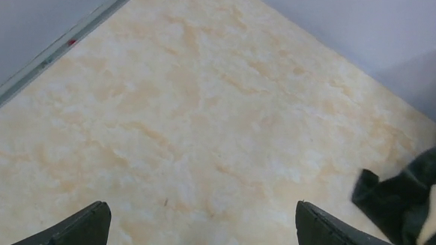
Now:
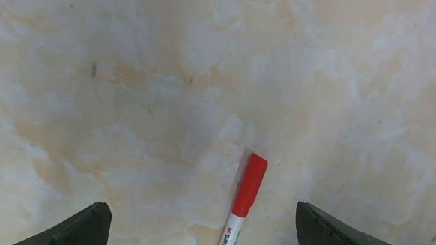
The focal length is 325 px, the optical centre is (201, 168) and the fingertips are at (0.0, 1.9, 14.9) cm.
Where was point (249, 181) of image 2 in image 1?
out of view
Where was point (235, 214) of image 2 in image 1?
out of view
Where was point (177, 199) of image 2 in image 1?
out of view
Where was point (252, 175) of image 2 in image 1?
out of view
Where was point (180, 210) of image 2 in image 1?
out of view
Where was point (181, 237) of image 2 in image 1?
out of view
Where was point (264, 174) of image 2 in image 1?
out of view
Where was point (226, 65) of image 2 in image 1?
[230, 211]
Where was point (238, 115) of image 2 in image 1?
[235, 237]
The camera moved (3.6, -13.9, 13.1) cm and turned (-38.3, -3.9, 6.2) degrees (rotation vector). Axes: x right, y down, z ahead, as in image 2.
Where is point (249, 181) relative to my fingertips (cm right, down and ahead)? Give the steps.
In image 1: out of view, so can't triangulate
Estimated depth ≈ 21.1 cm
Right of the camera = (x - centre x) × depth / focal length = (249 - 201) × 21.1 / 325 = 3.1 cm
Down from the camera = (y - centre y) × depth / focal length = (181 - 168) × 21.1 / 325 = 0.8 cm
From the fingertips = (right, down, depth) - fingertips = (3.1, 0.8, 21.1) - (0.0, 1.9, 14.9) = (3.1, -1.1, 6.2) cm
If I closed now, would that point be between the fingertips? no
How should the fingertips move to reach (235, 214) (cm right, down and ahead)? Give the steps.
In image 1: out of view, so can't triangulate
Estimated depth ≈ 21.3 cm
Right of the camera = (x - centre x) × depth / focal length = (235 - 201) × 21.3 / 325 = 2.2 cm
Down from the camera = (y - centre y) × depth / focal length = (214 - 168) × 21.3 / 325 = 3.0 cm
From the fingertips = (right, down, depth) - fingertips = (2.2, 3.0, 21.3) - (0.0, 1.9, 14.9) = (2.2, 1.1, 6.4) cm
If I closed now, would that point be between the fingertips? no
